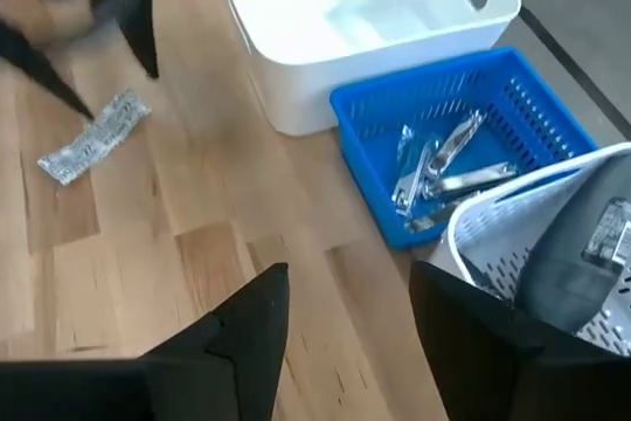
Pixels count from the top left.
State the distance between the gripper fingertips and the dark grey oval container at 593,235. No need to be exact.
17 cm.

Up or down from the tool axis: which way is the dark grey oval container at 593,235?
Down.

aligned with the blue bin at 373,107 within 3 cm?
No.

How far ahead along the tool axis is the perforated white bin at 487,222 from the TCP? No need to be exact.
11 cm.

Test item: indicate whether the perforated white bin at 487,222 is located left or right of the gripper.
Right.

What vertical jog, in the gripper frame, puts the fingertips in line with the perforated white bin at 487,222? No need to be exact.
3 cm down.

